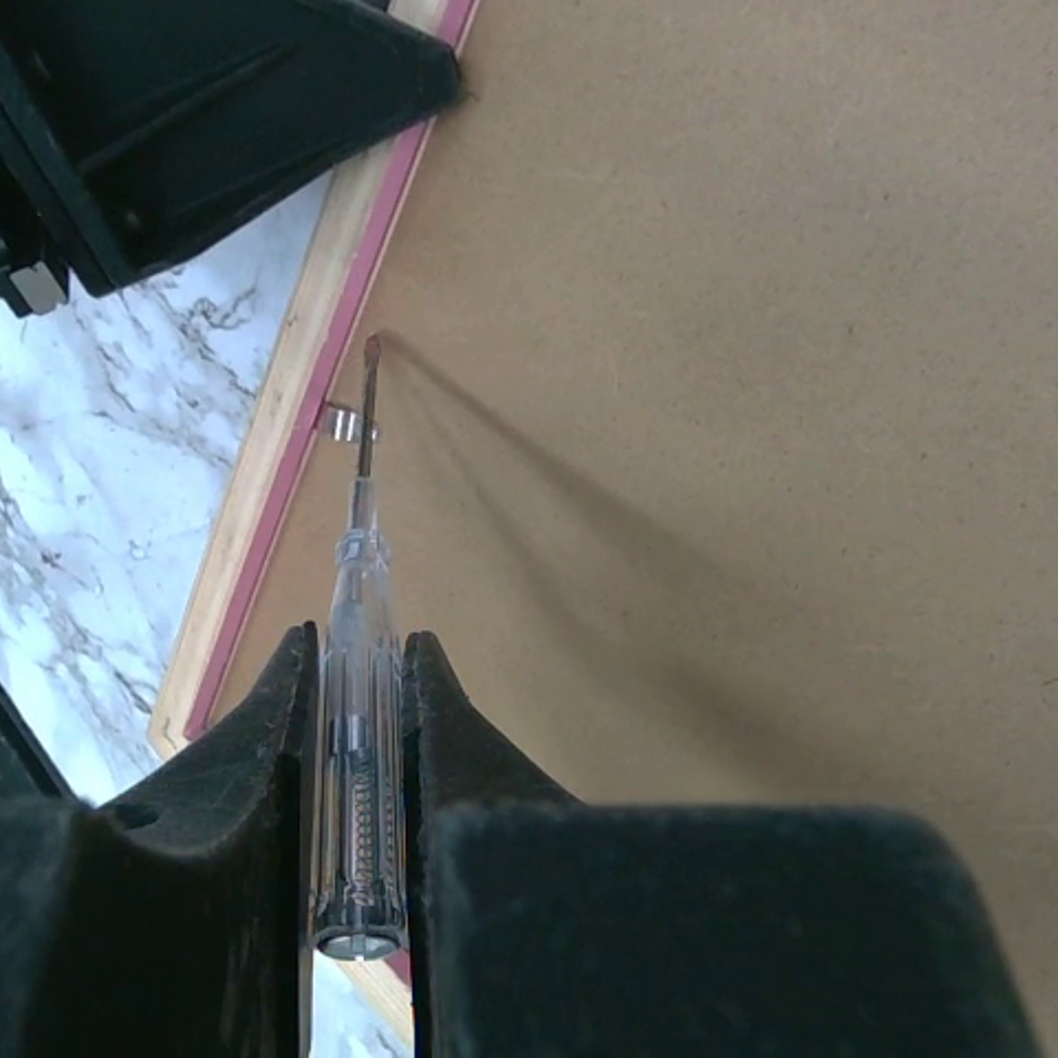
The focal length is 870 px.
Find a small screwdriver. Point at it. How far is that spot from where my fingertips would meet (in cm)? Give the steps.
Where the fingertips would meet: at (376, 648), depth ≈ 14.9 cm
Small screwdriver: at (355, 893), depth ≈ 9.9 cm
Forward = object depth - fingertip depth = 9.9 - 14.9 = -5.0 cm
Right of the fingertips ≈ 0.0 cm
Down from the fingertips ≈ 2.2 cm
Distance = sqrt(forward^2 + right^2 + down^2) = sqrt((-5.0)^2 + 0.0^2 + 2.2^2) = 5.5 cm
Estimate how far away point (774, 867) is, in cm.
3.2
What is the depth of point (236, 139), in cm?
16.9
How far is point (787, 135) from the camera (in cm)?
14.7
